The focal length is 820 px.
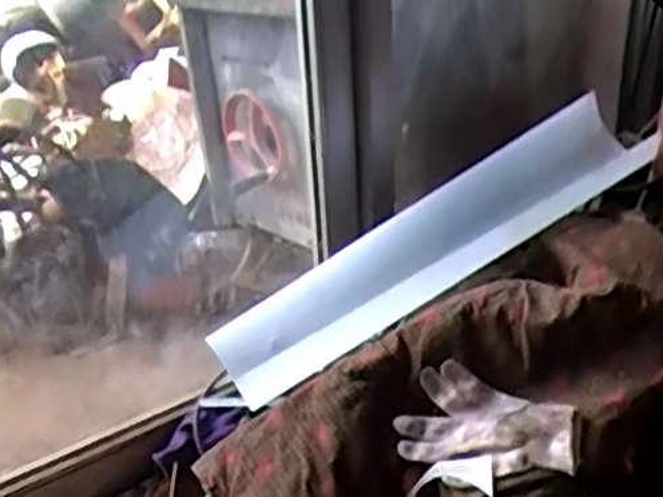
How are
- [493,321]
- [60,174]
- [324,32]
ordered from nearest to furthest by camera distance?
[493,321]
[324,32]
[60,174]

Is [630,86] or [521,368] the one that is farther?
[630,86]

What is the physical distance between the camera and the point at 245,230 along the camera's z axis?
5.368 ft

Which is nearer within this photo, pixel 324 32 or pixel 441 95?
pixel 324 32

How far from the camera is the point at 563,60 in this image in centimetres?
171.9

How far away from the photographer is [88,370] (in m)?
1.377

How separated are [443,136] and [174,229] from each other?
0.484 metres

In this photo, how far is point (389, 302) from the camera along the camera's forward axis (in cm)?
100.2

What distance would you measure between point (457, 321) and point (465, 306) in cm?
1.9

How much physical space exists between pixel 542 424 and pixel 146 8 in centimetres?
229.3

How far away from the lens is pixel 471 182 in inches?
43.44

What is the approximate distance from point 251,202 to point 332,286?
0.508m

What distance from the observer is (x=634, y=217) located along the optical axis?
3.359ft

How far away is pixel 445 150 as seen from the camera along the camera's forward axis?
1.291 meters

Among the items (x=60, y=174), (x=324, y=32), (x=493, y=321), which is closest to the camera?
(x=493, y=321)

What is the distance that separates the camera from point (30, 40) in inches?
90.66

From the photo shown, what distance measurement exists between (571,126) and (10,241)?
1106 millimetres

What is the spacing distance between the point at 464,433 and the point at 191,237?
2.867 feet

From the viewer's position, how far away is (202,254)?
5.531 feet

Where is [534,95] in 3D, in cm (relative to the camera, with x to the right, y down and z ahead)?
(41.7, -31.5, 168.5)

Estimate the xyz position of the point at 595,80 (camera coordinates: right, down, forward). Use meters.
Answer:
(0.497, -0.316, 1.538)

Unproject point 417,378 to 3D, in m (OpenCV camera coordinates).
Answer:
(0.098, 0.147, 0.924)

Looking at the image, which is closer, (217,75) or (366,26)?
(366,26)
